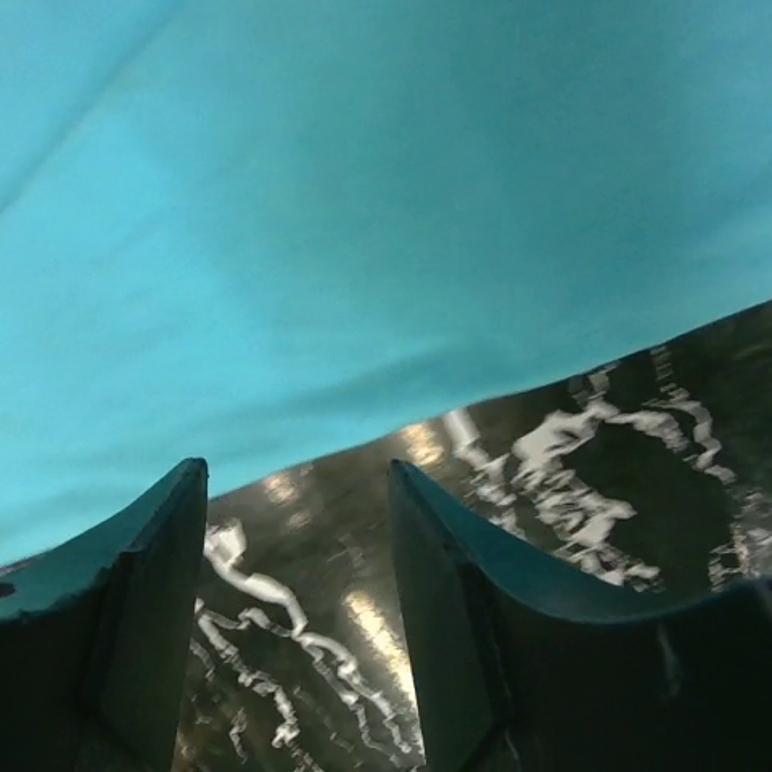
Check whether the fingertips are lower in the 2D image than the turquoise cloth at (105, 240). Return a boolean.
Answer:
True.
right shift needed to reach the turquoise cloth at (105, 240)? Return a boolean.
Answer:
False
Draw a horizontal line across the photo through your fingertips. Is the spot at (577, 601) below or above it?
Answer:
Below.
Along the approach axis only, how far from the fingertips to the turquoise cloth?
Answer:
9 cm.
